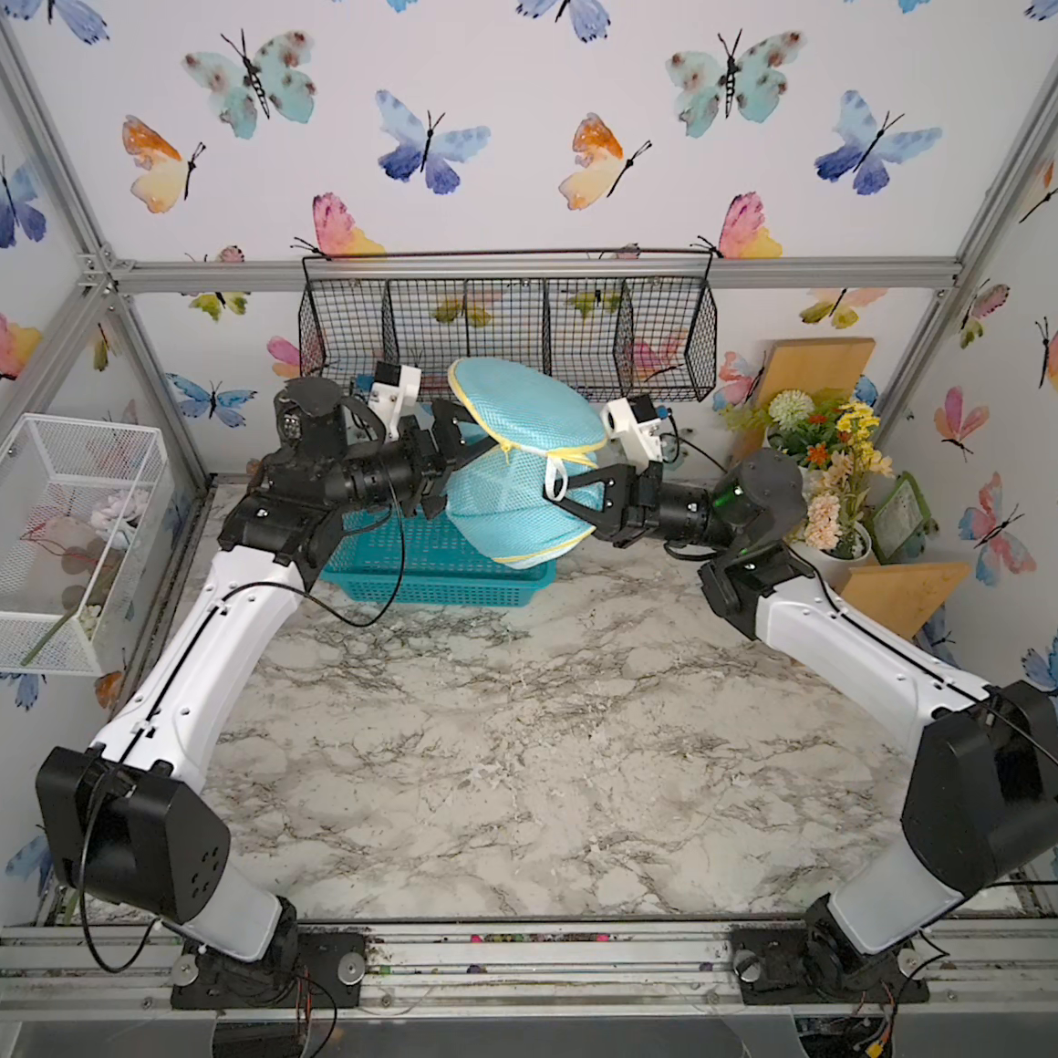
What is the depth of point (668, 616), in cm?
105.7
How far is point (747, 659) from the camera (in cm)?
100.7
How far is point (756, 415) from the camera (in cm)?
104.8
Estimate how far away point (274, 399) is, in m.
0.56
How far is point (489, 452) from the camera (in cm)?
63.8
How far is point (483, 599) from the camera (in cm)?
103.1
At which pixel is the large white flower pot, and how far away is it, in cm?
(812, 420), 99.8 cm
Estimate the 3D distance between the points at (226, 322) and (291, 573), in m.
0.66
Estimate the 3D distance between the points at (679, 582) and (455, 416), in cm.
60.1
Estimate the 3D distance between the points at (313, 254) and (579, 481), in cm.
55.8
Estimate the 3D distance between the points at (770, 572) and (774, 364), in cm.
50.7
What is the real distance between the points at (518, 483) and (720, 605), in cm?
22.1
